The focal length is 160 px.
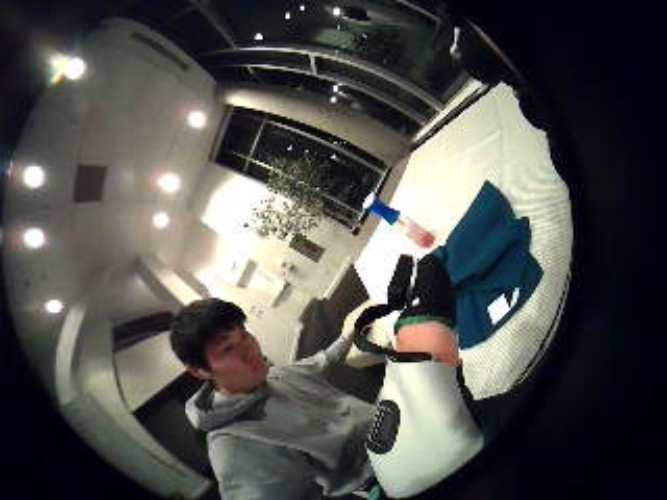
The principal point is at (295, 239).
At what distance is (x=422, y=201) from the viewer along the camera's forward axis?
55.5cm

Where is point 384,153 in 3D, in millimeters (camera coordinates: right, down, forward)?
(1342, -1299, 2058)

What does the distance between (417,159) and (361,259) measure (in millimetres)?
707

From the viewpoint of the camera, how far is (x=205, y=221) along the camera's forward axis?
11.931ft

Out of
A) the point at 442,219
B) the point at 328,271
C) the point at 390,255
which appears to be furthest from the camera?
the point at 328,271

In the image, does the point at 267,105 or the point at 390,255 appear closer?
the point at 390,255

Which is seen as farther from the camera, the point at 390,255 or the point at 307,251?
the point at 307,251

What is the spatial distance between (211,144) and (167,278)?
10.729ft

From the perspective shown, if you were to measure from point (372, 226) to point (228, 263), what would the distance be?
3621mm

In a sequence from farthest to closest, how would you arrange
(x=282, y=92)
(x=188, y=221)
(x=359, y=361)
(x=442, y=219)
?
(x=188, y=221), (x=282, y=92), (x=359, y=361), (x=442, y=219)

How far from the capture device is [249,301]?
152.45 inches

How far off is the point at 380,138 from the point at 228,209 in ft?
10.753

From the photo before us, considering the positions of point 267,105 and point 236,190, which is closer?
point 267,105

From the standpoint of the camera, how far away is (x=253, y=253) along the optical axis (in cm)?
347.6

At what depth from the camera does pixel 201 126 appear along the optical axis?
271.0 centimetres

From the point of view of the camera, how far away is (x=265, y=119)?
10.466 feet

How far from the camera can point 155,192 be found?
8.603ft

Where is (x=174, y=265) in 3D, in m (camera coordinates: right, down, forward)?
(-3.662, 0.815, 4.081)

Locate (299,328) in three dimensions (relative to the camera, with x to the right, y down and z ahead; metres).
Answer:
(0.082, 2.128, 3.510)

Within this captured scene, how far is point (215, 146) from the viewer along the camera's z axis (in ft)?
10.960

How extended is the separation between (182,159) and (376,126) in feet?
12.359

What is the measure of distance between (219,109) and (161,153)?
65.03 inches

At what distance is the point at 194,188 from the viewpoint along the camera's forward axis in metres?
3.588
